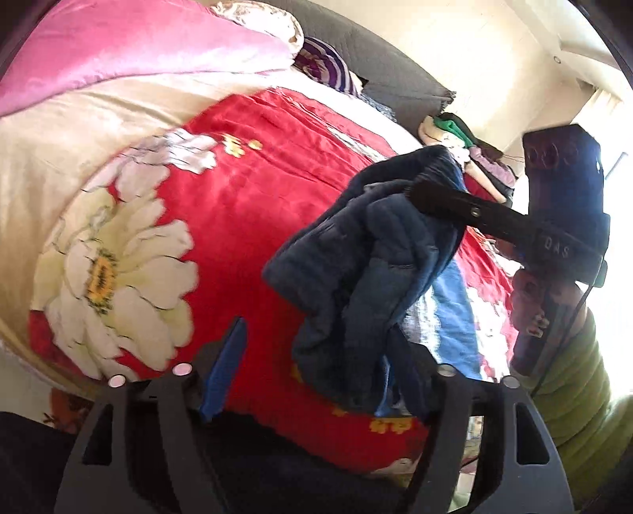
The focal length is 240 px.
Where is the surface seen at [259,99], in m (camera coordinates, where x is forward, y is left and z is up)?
(0.373, 0.101, 0.301)

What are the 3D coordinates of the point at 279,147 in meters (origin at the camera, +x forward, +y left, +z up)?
(0.297, 0.046, 0.151)

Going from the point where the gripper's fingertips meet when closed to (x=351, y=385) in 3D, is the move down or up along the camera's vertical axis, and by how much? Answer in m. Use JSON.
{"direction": "down", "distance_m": 0.039}

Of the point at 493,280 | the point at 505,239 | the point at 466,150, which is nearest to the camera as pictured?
the point at 505,239

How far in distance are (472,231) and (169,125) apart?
80.0 cm

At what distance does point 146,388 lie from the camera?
0.201 ft

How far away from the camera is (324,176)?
31.2 centimetres

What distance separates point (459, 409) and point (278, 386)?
124 mm

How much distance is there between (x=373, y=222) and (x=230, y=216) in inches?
4.59

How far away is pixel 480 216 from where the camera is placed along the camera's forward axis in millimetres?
110

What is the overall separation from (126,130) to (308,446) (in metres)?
0.369

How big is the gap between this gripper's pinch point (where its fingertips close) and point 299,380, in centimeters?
5.6

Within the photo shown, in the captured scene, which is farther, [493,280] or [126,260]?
[493,280]

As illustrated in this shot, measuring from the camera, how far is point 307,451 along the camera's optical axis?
14.7 centimetres

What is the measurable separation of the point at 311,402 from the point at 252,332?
66 millimetres

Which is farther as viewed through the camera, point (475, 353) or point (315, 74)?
point (315, 74)

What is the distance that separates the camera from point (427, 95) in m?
1.591

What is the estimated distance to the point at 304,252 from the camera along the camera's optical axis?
130 mm

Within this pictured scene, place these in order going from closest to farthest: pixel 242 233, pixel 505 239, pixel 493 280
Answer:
pixel 505 239 < pixel 242 233 < pixel 493 280

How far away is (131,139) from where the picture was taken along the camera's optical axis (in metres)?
0.186

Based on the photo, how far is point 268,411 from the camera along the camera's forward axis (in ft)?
0.461

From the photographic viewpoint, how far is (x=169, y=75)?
0.335 m

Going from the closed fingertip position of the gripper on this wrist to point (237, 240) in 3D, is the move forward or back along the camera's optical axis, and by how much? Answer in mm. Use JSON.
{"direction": "forward", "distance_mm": 47}

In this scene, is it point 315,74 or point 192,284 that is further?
point 315,74

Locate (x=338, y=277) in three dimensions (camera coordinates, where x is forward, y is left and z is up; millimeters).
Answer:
(127, -13, -9)

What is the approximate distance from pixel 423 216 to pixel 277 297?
112 mm

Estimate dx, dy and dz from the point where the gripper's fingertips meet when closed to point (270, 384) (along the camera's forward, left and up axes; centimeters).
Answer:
(1.6, 2.9, -4.8)
